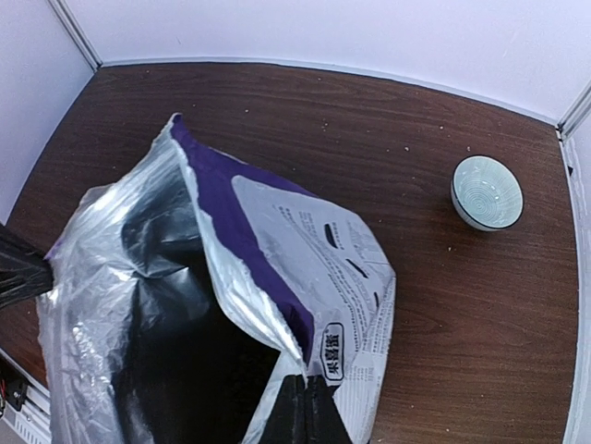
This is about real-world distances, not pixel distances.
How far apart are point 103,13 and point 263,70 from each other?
0.438 meters

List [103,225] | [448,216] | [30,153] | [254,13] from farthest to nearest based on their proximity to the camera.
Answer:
[30,153]
[254,13]
[448,216]
[103,225]

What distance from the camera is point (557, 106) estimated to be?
0.469 meters

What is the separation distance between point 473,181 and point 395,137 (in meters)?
0.147

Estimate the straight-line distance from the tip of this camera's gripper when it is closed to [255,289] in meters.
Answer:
0.036

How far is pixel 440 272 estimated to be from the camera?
0.389 meters

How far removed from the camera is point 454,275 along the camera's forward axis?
386 millimetres

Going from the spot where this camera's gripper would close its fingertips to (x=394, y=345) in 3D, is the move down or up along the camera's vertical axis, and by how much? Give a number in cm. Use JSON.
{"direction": "down", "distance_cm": 10.1}

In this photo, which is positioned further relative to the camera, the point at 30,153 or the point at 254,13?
the point at 30,153

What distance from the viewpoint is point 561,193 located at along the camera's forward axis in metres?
0.420

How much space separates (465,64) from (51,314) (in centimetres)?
65.9

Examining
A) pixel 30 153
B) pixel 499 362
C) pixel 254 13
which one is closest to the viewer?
pixel 499 362

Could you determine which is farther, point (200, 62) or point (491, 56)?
point (200, 62)

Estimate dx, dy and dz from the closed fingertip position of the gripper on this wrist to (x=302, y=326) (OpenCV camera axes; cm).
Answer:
(-0.1, -2.1, 0.4)

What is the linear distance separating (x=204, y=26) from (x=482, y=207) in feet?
2.023

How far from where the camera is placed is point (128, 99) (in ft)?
1.901

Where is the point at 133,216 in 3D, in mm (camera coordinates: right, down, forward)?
(-77, -1, 131)

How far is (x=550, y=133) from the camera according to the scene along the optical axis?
474 mm

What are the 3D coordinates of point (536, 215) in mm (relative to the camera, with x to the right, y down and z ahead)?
(385, -8, 409)

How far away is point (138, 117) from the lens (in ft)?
1.809

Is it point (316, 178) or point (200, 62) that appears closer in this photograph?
point (316, 178)

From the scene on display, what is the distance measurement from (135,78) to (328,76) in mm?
444

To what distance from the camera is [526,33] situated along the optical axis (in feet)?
1.221

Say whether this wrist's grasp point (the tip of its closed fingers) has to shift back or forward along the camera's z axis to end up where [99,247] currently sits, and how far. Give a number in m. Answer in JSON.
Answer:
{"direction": "forward", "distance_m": 0.039}

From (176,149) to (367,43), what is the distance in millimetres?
521

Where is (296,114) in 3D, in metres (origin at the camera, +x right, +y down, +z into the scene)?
(-0.006, -0.179, 0.514)

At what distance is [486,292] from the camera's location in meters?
0.371
